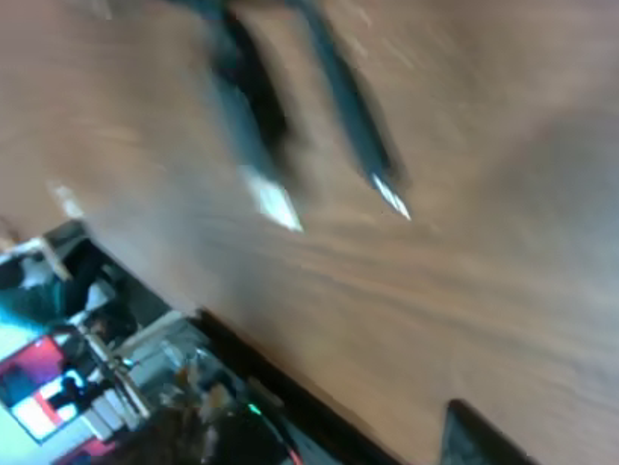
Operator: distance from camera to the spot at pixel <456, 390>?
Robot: 224 millimeters.
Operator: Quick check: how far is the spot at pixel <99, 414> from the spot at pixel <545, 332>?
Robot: 2919 millimeters.
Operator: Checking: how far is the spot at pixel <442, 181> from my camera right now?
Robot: 164 millimeters.
